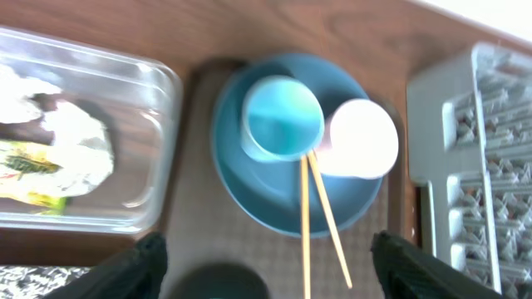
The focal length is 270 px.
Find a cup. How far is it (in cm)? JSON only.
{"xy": [357, 150], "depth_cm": 26.3}
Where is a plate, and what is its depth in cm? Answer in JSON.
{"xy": [261, 183], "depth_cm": 31.6}
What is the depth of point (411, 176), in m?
0.378
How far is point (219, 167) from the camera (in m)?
0.262
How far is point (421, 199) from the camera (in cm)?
37.7
